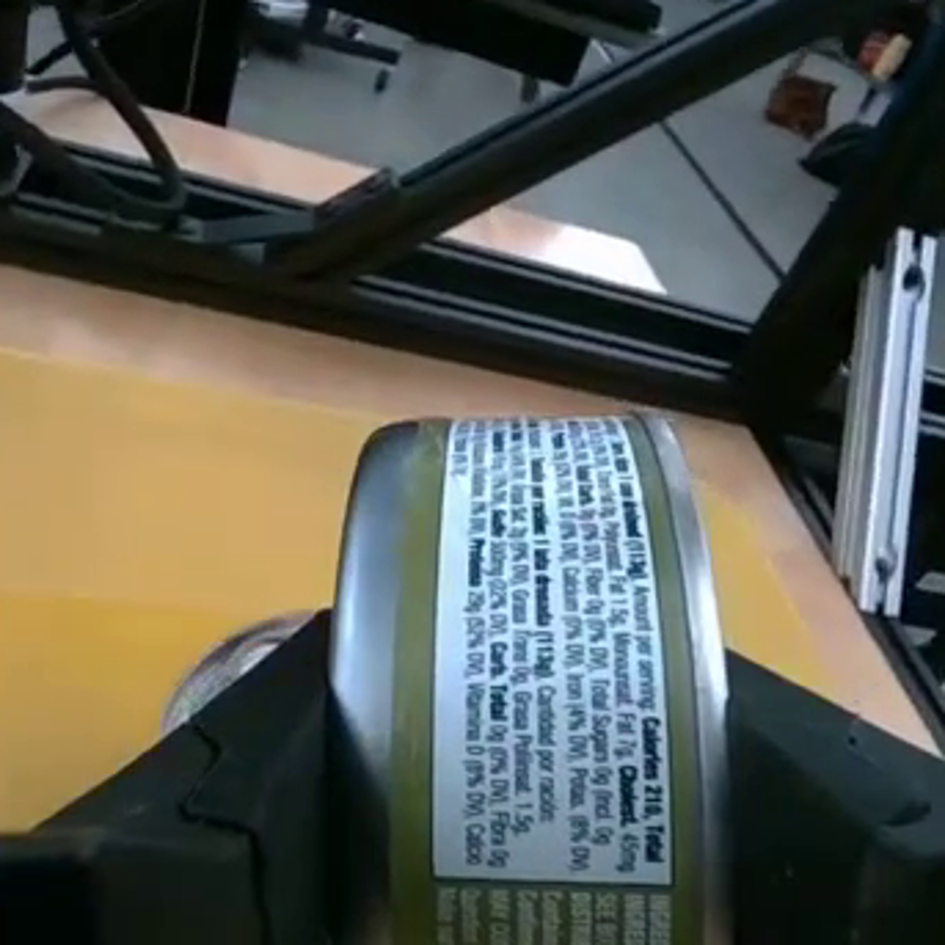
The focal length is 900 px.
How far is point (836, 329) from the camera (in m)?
0.38
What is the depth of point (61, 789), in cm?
19.0
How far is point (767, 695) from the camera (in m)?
0.08
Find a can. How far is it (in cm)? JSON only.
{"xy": [527, 657], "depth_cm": 7.8}
